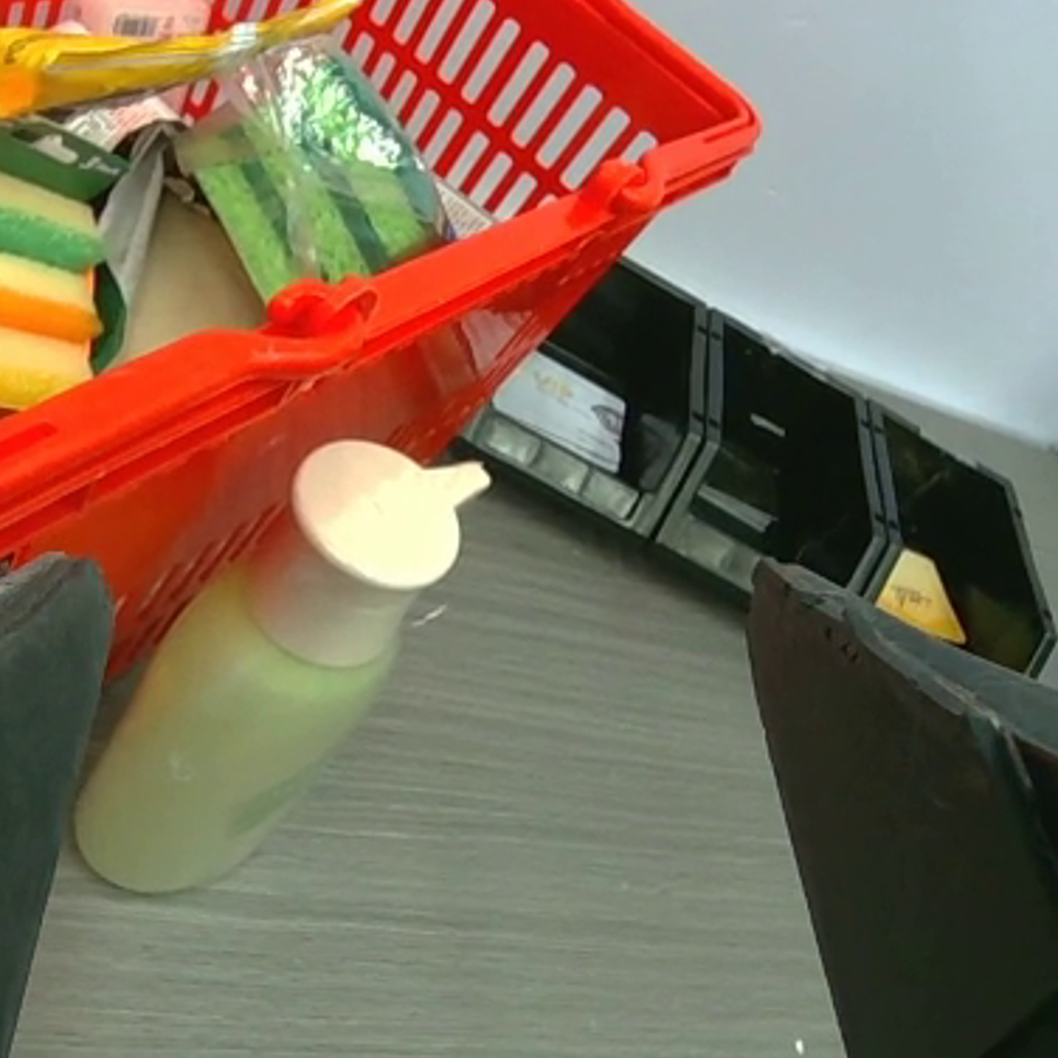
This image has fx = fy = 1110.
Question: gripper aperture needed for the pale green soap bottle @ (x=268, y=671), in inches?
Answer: Maybe 2.2 inches.

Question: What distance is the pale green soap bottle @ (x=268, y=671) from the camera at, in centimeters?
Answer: It's roughly 29.7 centimeters from the lens.

